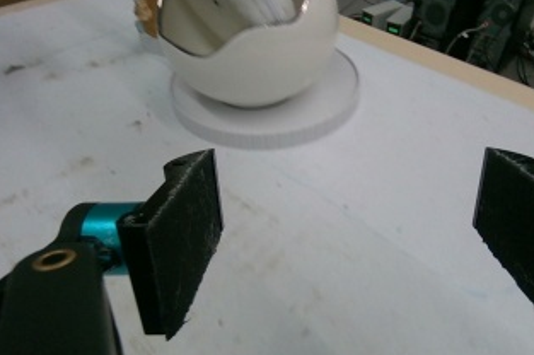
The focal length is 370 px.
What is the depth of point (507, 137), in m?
0.300
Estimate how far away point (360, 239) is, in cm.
23.0
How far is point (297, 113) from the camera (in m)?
0.297
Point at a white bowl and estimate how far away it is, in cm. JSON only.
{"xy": [248, 65], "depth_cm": 24.4}
